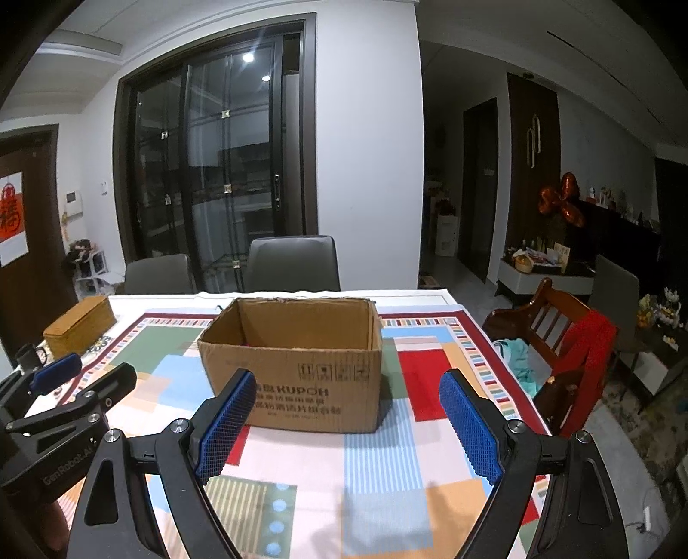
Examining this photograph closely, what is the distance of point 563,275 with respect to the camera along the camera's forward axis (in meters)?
1.860

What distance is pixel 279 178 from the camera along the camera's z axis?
138.9cm

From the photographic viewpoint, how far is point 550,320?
179.9 cm

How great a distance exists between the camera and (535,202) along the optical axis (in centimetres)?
194.7

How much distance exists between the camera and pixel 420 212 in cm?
139.1

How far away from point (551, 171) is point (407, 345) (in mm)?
2580

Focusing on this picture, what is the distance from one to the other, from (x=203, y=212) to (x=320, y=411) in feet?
5.403

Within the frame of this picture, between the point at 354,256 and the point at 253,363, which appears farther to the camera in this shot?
the point at 354,256

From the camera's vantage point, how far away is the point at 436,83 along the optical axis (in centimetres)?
245.0

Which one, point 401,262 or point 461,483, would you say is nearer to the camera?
point 461,483

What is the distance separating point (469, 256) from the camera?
309.1cm

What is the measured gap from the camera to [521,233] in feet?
6.901

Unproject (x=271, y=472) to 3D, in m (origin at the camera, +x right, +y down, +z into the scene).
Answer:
(-0.099, 0.227, 0.278)

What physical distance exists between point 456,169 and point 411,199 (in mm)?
2391

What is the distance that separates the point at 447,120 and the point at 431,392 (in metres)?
4.012

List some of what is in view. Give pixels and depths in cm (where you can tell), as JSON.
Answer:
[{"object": "wooden chair", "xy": [554, 344]}, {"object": "open-topped cardboard box", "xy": [297, 369], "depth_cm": 28.9}]

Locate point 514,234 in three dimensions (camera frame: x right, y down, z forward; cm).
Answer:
(158.8, -58.7, 212.0)
